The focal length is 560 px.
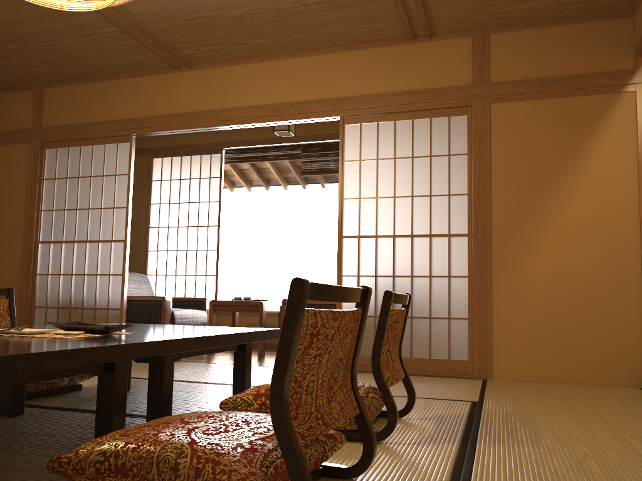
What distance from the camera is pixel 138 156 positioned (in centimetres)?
686

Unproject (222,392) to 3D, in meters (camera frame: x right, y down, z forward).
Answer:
(-0.53, 0.76, 3.02)

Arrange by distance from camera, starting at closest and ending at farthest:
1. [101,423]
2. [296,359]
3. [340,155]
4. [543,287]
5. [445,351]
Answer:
[296,359] < [101,423] < [543,287] < [340,155] < [445,351]

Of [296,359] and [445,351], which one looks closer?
[296,359]

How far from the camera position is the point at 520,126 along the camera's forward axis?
3.89 metres

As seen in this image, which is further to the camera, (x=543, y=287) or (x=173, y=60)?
(x=173, y=60)

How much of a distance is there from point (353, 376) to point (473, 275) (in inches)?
98.6

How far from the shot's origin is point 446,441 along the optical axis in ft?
6.64

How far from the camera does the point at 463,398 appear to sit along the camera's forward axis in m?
3.00

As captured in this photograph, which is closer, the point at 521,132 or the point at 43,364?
the point at 43,364

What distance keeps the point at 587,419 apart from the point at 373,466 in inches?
51.5

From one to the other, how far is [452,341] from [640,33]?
13.4 ft

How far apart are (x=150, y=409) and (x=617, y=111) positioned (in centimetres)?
344

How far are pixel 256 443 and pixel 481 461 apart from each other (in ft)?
2.67

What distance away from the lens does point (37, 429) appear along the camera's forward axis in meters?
2.07

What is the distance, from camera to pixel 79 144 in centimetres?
508

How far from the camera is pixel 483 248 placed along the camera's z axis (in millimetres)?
3874

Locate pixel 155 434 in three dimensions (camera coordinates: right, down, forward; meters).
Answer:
(-0.41, 0.45, 1.37)

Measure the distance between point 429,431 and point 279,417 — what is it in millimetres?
1193

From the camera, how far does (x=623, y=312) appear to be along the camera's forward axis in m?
3.58

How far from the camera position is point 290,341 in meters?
1.17

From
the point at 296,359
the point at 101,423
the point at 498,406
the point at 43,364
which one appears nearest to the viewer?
the point at 296,359

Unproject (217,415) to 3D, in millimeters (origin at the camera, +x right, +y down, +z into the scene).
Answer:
(-298, 471, 1595)
